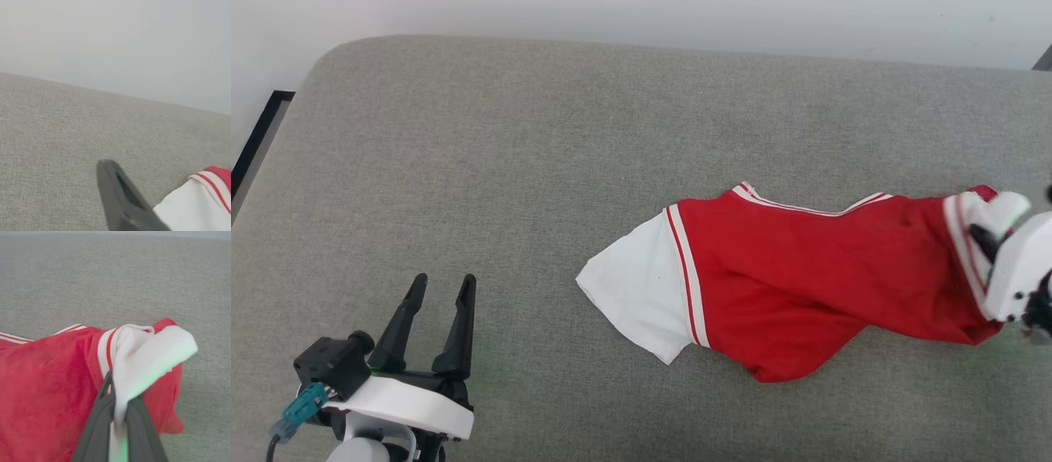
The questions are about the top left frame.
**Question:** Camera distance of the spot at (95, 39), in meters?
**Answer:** The camera is 0.596 meters from the spot at (95, 39).

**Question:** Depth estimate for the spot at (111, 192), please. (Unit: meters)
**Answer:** The spot at (111, 192) sits about 0.091 meters away.

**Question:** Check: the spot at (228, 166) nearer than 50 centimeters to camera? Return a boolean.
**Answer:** True

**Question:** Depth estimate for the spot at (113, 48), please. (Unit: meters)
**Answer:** Maybe 0.617 meters.

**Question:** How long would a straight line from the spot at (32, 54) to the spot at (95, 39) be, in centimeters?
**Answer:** About 12.2 centimeters apart.

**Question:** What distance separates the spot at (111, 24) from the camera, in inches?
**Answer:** The camera is 23.2 inches from the spot at (111, 24).

